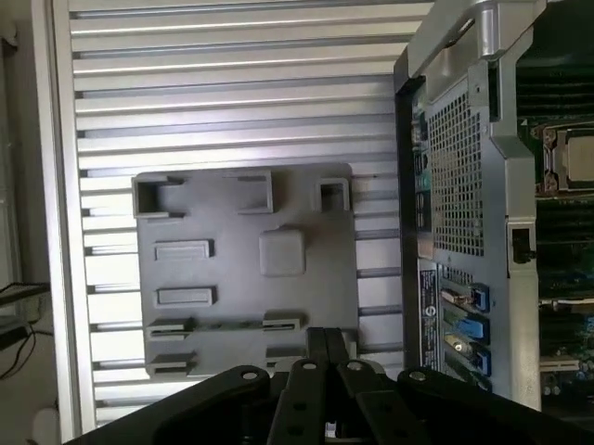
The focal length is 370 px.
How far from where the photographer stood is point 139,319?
37.4 centimetres

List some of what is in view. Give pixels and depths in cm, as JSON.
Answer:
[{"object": "ram", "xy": [227, 324], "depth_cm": 36.4}]

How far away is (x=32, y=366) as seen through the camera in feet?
4.11

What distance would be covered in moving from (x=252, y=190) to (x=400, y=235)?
0.16m

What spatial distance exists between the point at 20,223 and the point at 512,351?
1442 millimetres

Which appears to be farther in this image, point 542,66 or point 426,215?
point 542,66

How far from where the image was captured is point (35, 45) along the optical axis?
0.37m

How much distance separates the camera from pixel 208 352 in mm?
365

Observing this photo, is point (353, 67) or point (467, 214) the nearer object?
point (467, 214)

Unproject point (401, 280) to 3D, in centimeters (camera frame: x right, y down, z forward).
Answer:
(10.8, 5.5, 37.6)

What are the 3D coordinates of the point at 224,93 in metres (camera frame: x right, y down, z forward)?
(-0.074, -0.137, 0.373)

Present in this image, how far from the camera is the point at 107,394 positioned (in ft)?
1.23

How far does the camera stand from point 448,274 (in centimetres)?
33.2

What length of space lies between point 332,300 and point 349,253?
0.05m

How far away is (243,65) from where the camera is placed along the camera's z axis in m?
0.37

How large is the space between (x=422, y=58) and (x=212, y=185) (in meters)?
0.22

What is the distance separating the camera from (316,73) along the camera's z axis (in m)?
0.37

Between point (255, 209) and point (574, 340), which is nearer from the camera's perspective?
point (255, 209)
